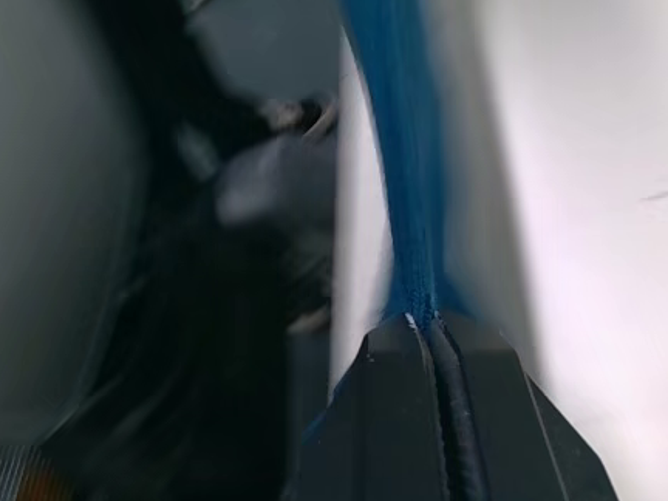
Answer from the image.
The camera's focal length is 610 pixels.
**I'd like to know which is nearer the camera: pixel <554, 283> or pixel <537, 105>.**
pixel <554, 283>

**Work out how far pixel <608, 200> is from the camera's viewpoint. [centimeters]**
18.5

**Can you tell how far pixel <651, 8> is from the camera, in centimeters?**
20.9

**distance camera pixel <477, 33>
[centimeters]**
23.5

